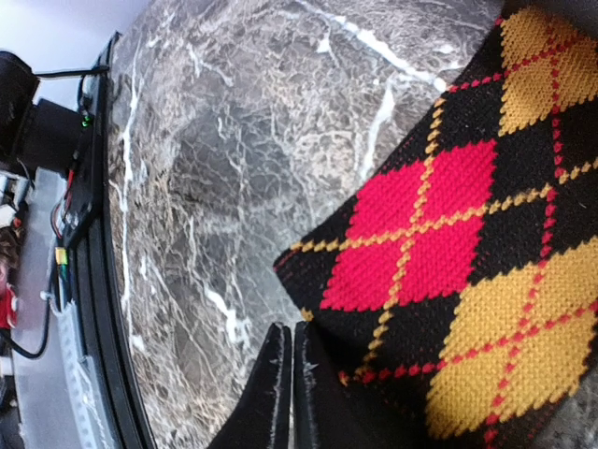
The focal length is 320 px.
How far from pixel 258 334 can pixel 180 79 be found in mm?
163

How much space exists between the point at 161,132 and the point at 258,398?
0.174 meters

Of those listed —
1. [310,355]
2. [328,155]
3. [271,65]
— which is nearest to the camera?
[310,355]

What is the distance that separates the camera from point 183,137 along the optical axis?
16.4cm

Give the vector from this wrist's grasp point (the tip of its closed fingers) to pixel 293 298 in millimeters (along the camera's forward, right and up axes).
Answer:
(10, 0, 9)

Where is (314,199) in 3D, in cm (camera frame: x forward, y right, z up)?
(10.8, 0.8, 0.9)

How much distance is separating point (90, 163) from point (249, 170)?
179 millimetres

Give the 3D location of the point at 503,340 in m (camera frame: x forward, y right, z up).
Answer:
(0.054, 0.045, -0.024)

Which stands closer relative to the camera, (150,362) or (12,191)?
(150,362)

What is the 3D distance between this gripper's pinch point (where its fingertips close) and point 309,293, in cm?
1.4

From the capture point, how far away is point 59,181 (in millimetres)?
306

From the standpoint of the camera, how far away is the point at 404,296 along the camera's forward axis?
0.072 meters

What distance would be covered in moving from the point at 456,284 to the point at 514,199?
0.024m

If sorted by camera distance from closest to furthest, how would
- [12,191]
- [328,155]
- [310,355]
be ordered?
[310,355], [328,155], [12,191]

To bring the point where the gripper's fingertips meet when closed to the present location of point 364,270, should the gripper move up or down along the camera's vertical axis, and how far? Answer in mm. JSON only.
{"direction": "up", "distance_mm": 18}

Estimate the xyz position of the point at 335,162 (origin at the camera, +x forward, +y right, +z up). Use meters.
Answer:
(0.106, 0.016, 0.021)

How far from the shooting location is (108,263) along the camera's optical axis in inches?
7.51

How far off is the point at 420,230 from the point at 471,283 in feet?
0.058

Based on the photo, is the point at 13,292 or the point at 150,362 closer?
the point at 150,362

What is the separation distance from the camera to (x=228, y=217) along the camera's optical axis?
5.12 inches

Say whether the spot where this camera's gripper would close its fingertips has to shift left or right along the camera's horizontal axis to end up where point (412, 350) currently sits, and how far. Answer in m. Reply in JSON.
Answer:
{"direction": "right", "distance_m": 0.028}

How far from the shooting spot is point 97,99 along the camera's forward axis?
10.55 inches

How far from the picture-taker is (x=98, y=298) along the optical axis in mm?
192

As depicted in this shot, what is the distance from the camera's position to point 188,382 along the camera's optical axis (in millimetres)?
126

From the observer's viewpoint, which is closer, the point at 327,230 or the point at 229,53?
the point at 327,230

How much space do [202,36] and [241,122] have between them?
10.0cm

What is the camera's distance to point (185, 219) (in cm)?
14.7
